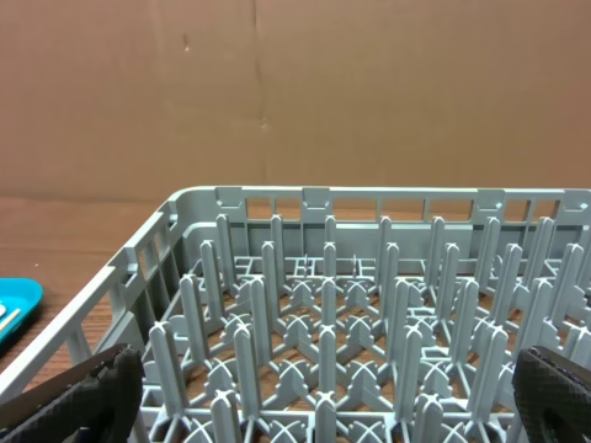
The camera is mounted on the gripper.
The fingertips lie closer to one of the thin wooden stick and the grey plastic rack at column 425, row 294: the grey plastic rack.
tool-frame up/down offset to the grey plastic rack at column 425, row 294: 17.8 cm down.
